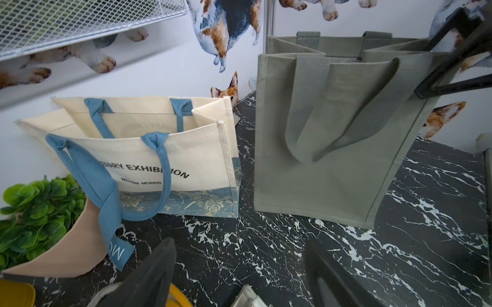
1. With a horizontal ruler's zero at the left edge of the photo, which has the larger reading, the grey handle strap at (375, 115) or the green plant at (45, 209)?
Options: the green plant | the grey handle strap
the grey handle strap
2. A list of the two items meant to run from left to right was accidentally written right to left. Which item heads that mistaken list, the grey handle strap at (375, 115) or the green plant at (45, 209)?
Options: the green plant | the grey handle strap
the grey handle strap
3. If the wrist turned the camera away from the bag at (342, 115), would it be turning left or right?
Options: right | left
left
